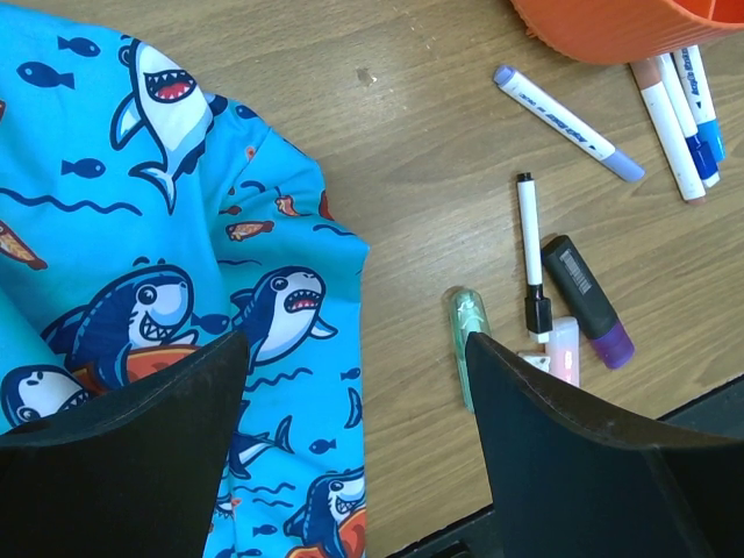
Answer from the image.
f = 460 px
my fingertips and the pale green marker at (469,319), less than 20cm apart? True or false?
True
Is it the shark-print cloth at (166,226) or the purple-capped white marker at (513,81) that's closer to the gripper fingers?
shark-print cloth
